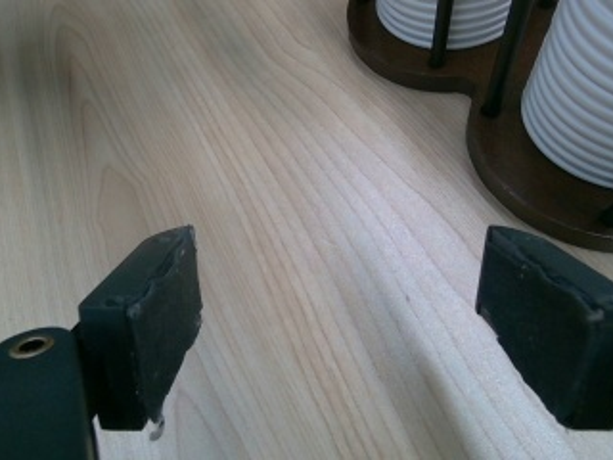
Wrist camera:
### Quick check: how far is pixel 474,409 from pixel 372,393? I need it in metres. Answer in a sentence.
The direct distance between pixel 474,409 and pixel 372,393 works out to 0.034 meters.

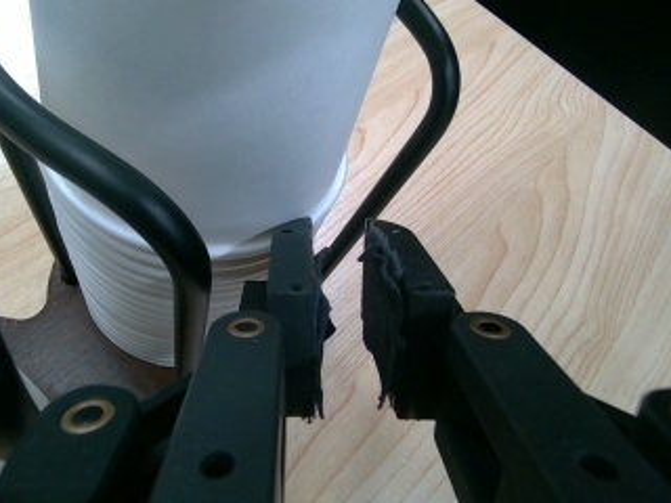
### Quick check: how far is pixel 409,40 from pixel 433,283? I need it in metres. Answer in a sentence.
The direct distance between pixel 409,40 and pixel 433,283 works out to 0.316 meters.

